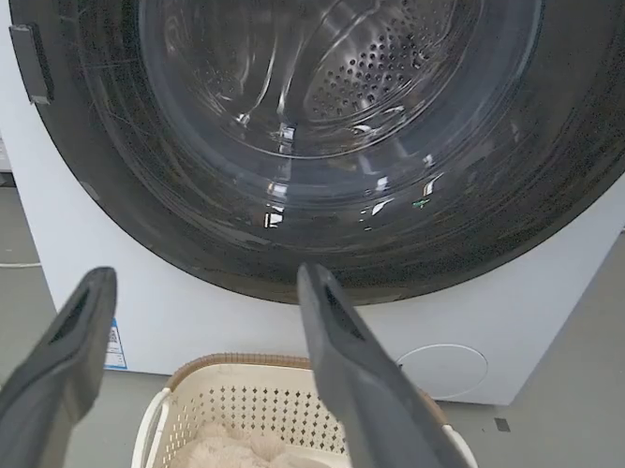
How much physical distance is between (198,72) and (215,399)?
0.366 meters

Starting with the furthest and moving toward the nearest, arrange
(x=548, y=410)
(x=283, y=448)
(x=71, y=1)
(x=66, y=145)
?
(x=548, y=410) → (x=283, y=448) → (x=66, y=145) → (x=71, y=1)

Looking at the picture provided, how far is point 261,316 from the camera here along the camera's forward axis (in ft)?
1.802

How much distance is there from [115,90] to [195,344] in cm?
34.0

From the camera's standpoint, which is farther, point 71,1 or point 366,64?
point 366,64

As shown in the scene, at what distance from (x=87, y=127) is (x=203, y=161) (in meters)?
0.113

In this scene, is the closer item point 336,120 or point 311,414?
point 336,120

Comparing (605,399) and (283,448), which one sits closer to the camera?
(283,448)

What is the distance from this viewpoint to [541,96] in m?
0.381

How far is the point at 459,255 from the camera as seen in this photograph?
44.4cm

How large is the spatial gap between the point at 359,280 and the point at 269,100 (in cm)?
19.1

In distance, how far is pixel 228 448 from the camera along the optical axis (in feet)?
1.478

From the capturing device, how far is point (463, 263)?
448 millimetres

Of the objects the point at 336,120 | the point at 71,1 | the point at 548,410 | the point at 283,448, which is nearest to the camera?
the point at 71,1

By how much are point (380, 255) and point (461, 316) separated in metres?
0.168

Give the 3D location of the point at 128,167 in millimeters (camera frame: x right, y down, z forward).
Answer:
(-166, -62, 396)

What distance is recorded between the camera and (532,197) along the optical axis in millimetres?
412

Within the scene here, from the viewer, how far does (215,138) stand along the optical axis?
1.461 feet

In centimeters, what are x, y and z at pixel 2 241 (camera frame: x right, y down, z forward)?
(-65.7, 1.3, 87.1)

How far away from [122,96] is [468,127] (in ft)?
0.997

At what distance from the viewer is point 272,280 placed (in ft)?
1.496

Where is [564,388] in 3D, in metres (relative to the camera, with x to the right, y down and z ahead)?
(0.363, 0.228, 0.734)

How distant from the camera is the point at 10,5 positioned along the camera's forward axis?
316 millimetres
